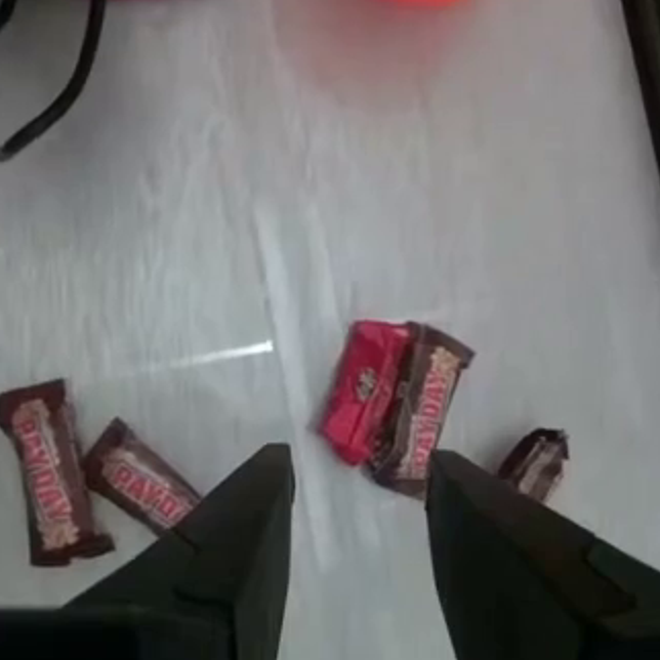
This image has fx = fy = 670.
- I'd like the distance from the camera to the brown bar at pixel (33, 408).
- about 0.343 m
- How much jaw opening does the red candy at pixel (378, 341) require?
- about 0.031 m
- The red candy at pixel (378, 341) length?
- about 0.080 m
